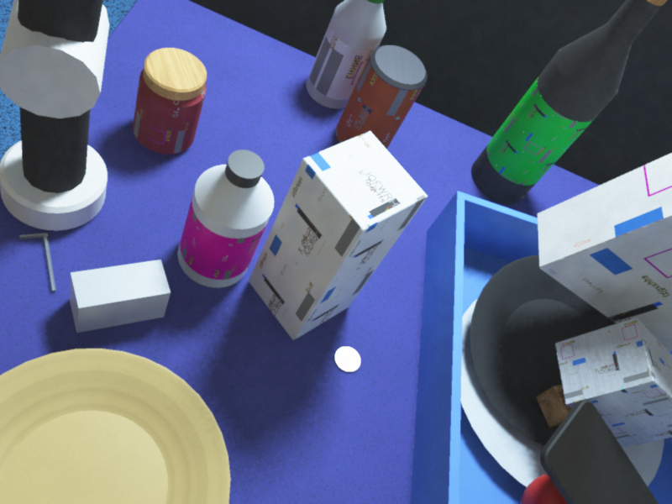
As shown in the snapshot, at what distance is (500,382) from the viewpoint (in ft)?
2.228

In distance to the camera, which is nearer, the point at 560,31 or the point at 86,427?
the point at 86,427

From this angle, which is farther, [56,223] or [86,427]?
[56,223]

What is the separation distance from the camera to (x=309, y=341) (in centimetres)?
65.5

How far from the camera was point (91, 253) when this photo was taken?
2.069 ft

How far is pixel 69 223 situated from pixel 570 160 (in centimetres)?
79.0

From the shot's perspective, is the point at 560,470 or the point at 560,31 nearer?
the point at 560,470

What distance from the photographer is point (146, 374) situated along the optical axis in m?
0.566

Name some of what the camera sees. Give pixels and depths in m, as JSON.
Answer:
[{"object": "block", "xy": [118, 295], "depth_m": 0.568}, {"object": "coin", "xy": [347, 359], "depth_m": 0.656}]

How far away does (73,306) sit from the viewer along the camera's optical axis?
22.84 inches

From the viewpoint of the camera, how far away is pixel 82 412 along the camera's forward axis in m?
0.548

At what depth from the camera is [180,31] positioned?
0.829 m

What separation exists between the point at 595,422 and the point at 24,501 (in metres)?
0.451

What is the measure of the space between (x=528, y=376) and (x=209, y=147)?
1.351 feet

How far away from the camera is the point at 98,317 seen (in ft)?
1.893

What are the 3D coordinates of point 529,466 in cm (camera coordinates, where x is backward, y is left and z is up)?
(-64.2, -18.0, -20.0)

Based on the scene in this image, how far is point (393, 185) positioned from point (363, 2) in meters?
0.296

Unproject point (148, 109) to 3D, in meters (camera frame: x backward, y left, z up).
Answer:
(-0.668, 0.182, 0.138)
